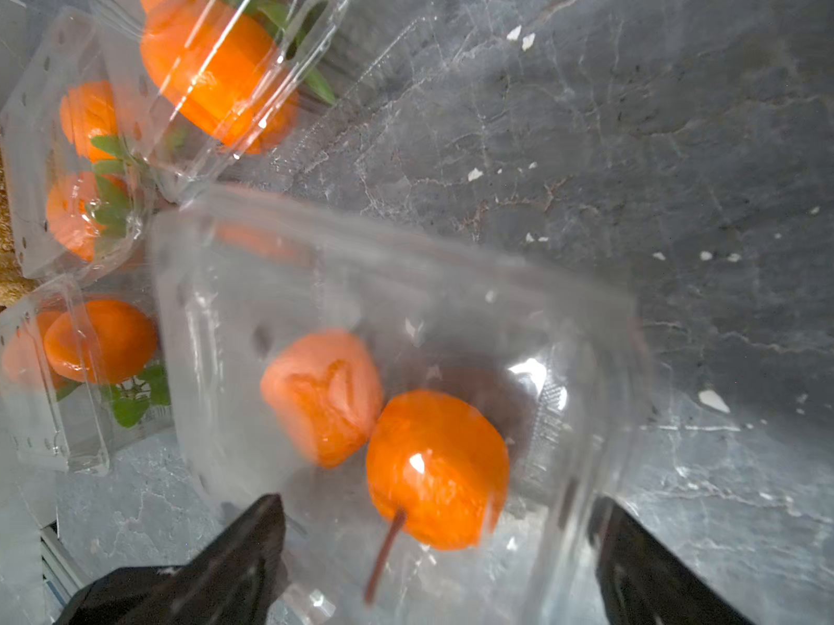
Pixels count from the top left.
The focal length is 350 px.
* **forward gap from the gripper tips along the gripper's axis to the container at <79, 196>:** 14.0 centimetres
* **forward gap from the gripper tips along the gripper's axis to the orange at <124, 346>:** 15.1 centimetres
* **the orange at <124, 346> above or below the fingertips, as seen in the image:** Above
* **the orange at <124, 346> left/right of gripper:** Left
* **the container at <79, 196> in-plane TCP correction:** Left: 20.6 centimetres and up: 5.5 centimetres
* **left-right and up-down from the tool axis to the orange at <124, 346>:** Left: 22.9 centimetres and down: 4.4 centimetres
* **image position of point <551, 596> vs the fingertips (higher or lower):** Lower
